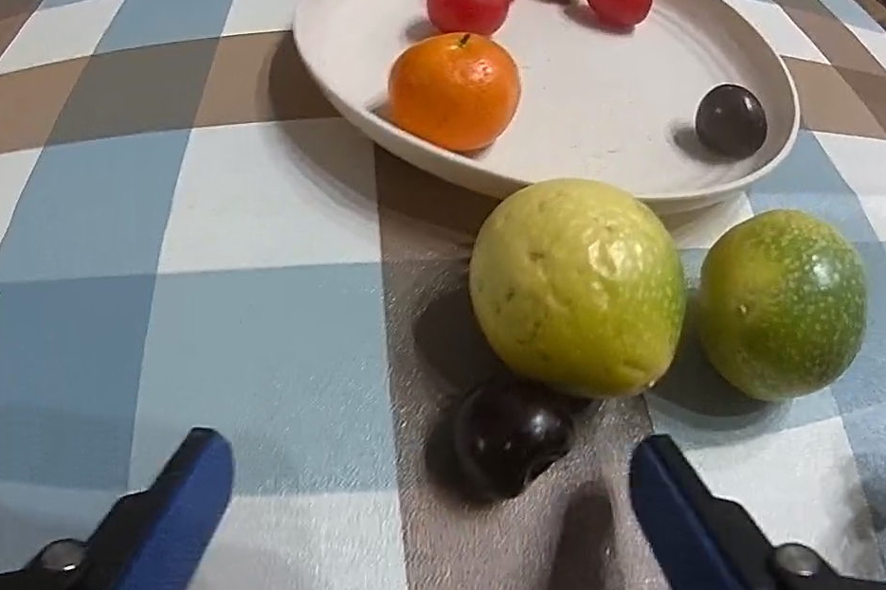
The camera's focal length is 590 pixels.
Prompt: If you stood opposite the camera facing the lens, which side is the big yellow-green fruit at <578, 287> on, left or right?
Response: left

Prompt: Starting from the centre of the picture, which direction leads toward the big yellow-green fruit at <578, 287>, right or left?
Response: right

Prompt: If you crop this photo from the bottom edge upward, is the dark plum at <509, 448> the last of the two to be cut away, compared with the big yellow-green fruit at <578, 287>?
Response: no

